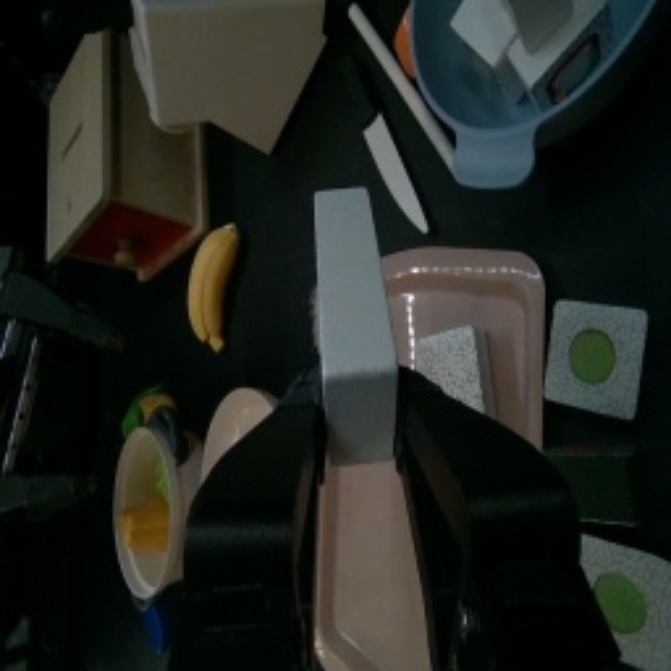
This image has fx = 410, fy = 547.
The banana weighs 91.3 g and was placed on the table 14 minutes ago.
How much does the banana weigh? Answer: The banana weighs 91.3 g.
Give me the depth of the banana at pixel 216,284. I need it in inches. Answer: 15.2 inches.
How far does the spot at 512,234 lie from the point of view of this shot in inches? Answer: 9.1 inches.
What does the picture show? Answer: A robot gripper holds a pale rectangular block over a pink tray on a dark surface, with a banana, a knife, a blue container and other items around it.
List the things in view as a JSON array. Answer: ["gripper", "pale rectangular block", "pink tray", "banana", "knife", "blue container", "white stick", "wooden box-like object", "pale cup with yellow and green items", "speckled squares with green circles", "speckled block"]
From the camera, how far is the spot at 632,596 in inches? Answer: 6.9 inches.
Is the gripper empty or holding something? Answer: The gripper is holding a pale rectangular block.
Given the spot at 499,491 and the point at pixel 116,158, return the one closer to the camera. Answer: The spot at 499,491.
